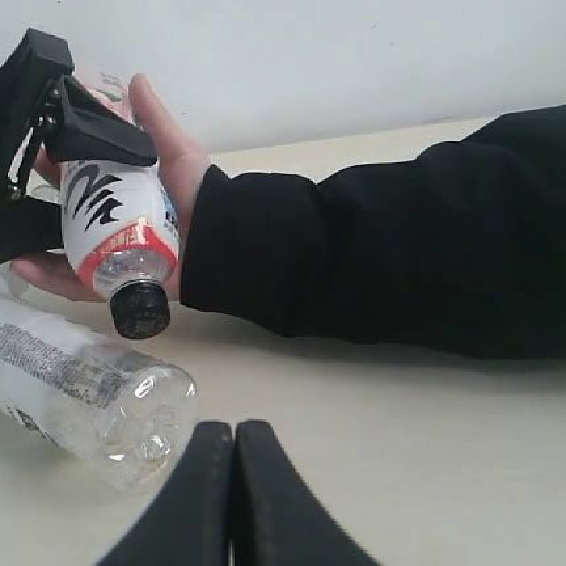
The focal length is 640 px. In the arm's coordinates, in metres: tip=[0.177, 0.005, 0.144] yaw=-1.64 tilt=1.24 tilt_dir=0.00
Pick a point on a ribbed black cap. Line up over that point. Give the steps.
Ribbed black cap: pixel (138, 311)
Where the gripper would land: below the picture
Offset right in the picture ~ -0.053 m
Offset up in the picture ~ 0.136 m
Picture right, in the arm's axes = (cos(yaw), sin(yaw)) = (cos(-1.64), sin(-1.64)) = (-0.069, -0.998)
Picture up, in the arm's axes = (-sin(yaw), cos(yaw)) = (0.998, -0.069)
Move = offset right * picture right + offset up * picture up = -0.053 * (-0.069, -0.998) + 0.136 * (0.998, -0.069) = (0.139, 0.044) m
New position = tip + move = (0.177, 0.005) + (0.139, 0.044) = (0.316, 0.049) m
Distance to move = sqrt(0.139**2 + 0.044**2) = 0.146 m
Lined up before moving (within 0.02 m)? 0.146 >= 0.02, so no
